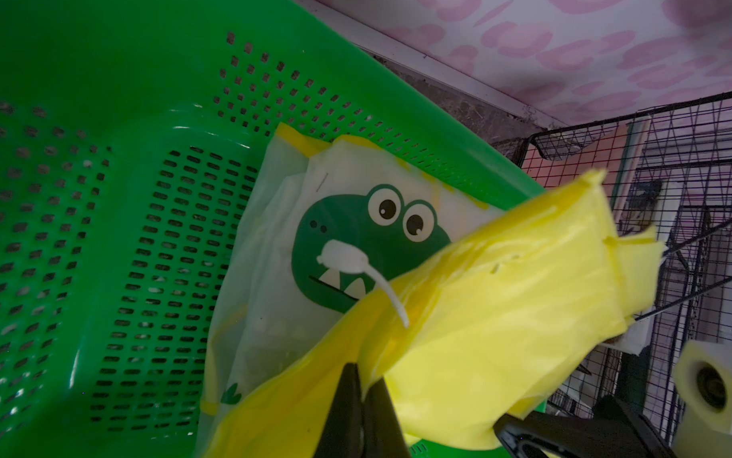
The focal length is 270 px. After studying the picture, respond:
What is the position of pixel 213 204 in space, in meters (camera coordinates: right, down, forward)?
(-0.099, -0.015, 0.173)

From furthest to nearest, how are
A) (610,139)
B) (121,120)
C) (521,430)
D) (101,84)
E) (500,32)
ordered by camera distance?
(610,139) → (500,32) → (521,430) → (121,120) → (101,84)

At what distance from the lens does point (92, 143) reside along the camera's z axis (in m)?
0.128

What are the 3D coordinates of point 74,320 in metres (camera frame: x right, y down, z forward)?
(-0.152, 0.045, 0.139)

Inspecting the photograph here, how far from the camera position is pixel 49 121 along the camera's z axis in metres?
0.107

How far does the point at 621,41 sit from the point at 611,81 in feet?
0.299

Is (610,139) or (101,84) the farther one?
(610,139)

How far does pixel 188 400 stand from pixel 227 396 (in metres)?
0.045

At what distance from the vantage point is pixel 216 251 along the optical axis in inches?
6.94

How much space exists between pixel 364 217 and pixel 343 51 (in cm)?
8.4

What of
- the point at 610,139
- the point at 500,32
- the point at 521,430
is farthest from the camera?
the point at 610,139

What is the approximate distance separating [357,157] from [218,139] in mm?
92

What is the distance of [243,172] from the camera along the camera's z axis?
0.181m

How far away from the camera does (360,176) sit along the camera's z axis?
0.165 meters

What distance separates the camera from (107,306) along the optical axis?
0.490ft

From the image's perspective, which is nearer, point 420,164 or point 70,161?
point 70,161

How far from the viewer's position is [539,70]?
0.314m

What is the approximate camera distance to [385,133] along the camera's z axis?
16.0 cm

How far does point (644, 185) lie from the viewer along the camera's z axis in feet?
1.122

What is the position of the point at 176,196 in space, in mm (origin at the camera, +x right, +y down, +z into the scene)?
(-115, -18, 162)

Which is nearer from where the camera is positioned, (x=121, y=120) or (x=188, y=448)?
(x=121, y=120)

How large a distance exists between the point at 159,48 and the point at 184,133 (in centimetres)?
5.8

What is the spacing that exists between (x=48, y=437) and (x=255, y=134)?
0.618 ft
